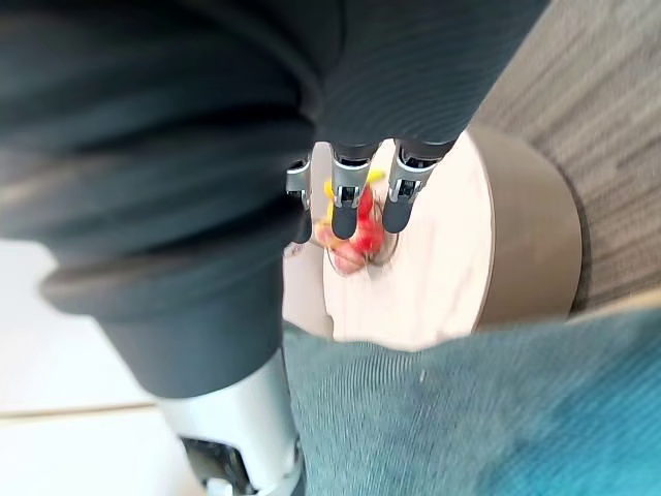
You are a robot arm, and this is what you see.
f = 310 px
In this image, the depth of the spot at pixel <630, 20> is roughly 49.5cm.
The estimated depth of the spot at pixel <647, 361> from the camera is 12.8cm.
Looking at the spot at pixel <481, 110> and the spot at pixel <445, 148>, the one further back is the spot at pixel <481, 110>.
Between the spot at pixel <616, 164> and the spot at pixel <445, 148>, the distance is 59.6cm.
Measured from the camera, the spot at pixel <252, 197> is 6.2cm away.
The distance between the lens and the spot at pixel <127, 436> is 75.3cm.
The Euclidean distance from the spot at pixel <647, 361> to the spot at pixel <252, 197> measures 17.1cm.
